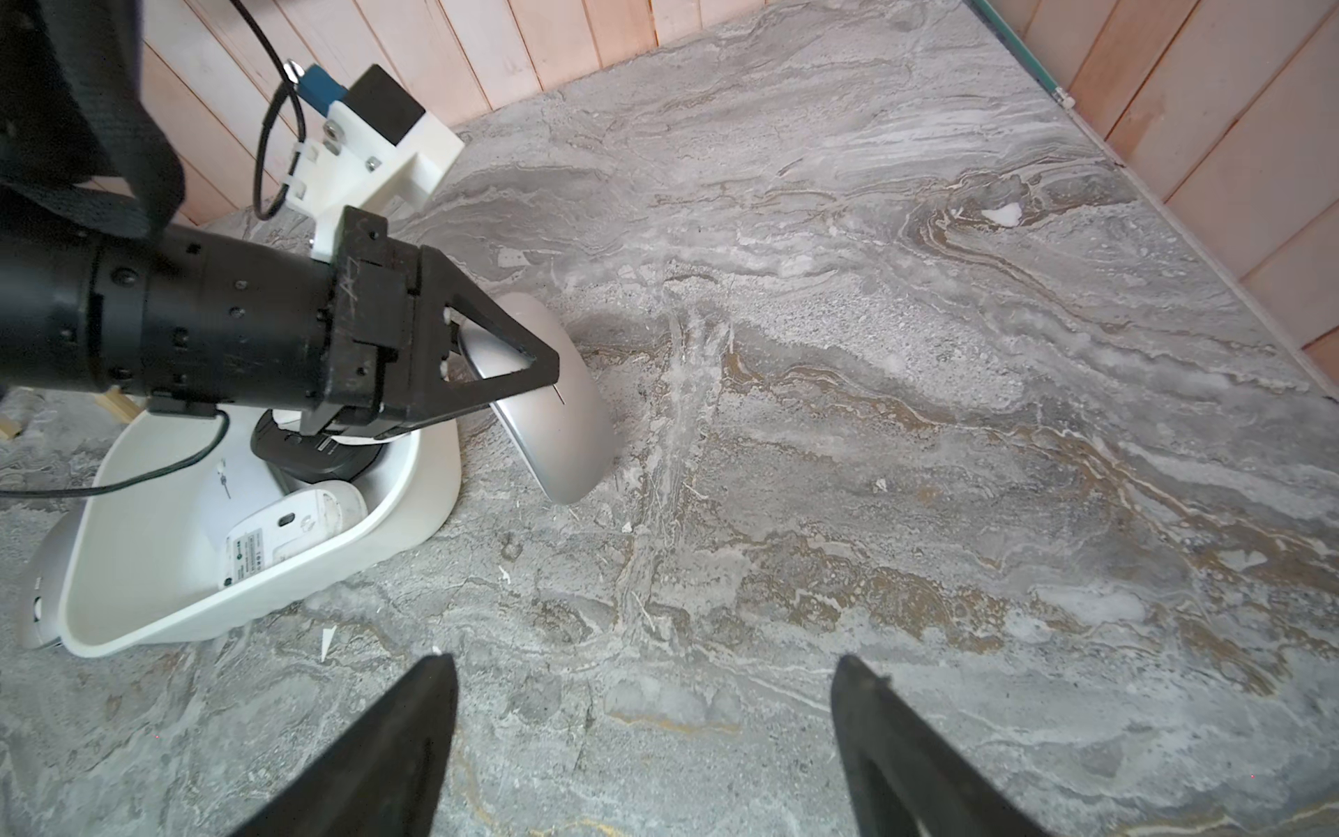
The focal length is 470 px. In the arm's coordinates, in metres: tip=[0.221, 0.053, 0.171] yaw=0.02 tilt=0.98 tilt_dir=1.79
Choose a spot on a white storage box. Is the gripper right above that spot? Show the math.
White storage box: pixel (254, 587)
Going straight down, the gripper lands at: (735, 681)
Offset right in the image ~ -0.253 m
Offset up in the image ~ 0.040 m
Image right, in the arm's axes = (cos(yaw), sin(yaw)) = (cos(0.02), sin(0.02)) = (1.000, 0.020)
Image up, in the arm's axes = (-sin(yaw), cos(yaw)) = (-0.020, 1.000)
Move = offset right * image right + offset up * image up = -0.253 * (1.000, 0.020) + 0.040 * (-0.020, 1.000) = (-0.254, 0.035) m
Goal = tip + move = (0.221, 0.053) + (-0.254, 0.035) = (-0.033, 0.088) m
Length of the move = sqrt((-0.254)**2 + 0.035**2) = 0.256 m
Lined up (within 0.02 m)? 0.256 >= 0.02, so no
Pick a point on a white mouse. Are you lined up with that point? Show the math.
White mouse: pixel (291, 528)
Going straight down, the gripper lands at: (735, 681)
Offset right in the image ~ -0.273 m
Offset up in the image ~ 0.078 m
Image right, in the arm's axes = (cos(yaw), sin(yaw)) = (cos(0.02), sin(0.02)) = (1.000, 0.020)
Image up, in the arm's axes = (-sin(yaw), cos(yaw)) = (-0.020, 1.000)
Move = offset right * image right + offset up * image up = -0.273 * (1.000, 0.020) + 0.078 * (-0.020, 1.000) = (-0.275, 0.073) m
Goal = tip + move = (0.221, 0.053) + (-0.275, 0.073) = (-0.054, 0.126) m
Length of the move = sqrt((-0.275)**2 + 0.073**2) = 0.285 m
Lined up (within 0.02 m)? 0.285 >= 0.02, so no
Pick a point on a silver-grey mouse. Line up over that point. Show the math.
Silver-grey mouse: pixel (561, 419)
Going straight down, the gripper lands at: (735, 681)
Offset right in the image ~ -0.074 m
Offset up in the image ~ 0.113 m
Image right, in the arm's axes = (cos(yaw), sin(yaw)) = (cos(0.02), sin(0.02)) = (1.000, 0.020)
Image up, in the arm's axes = (-sin(yaw), cos(yaw)) = (-0.020, 1.000)
Move = offset right * image right + offset up * image up = -0.074 * (1.000, 0.020) + 0.113 * (-0.020, 1.000) = (-0.076, 0.112) m
Goal = tip + move = (0.221, 0.053) + (-0.076, 0.112) = (0.145, 0.165) m
Length of the move = sqrt((-0.076)**2 + 0.112**2) = 0.135 m
Already lined up (within 0.02 m)? 0.135 >= 0.02, so no
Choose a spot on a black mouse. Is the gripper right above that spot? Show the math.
Black mouse: pixel (319, 450)
Going straight down, the gripper lands at: (735, 681)
Offset right in the image ~ -0.273 m
Offset up in the image ~ 0.130 m
Image right, in the arm's axes = (cos(yaw), sin(yaw)) = (cos(0.02), sin(0.02)) = (1.000, 0.020)
Image up, in the arm's axes = (-sin(yaw), cos(yaw)) = (-0.020, 1.000)
Move = offset right * image right + offset up * image up = -0.273 * (1.000, 0.020) + 0.130 * (-0.020, 1.000) = (-0.276, 0.125) m
Goal = tip + move = (0.221, 0.053) + (-0.276, 0.125) = (-0.055, 0.178) m
Length of the move = sqrt((-0.276)**2 + 0.125**2) = 0.303 m
Lined up (within 0.02 m)? 0.303 >= 0.02, so no
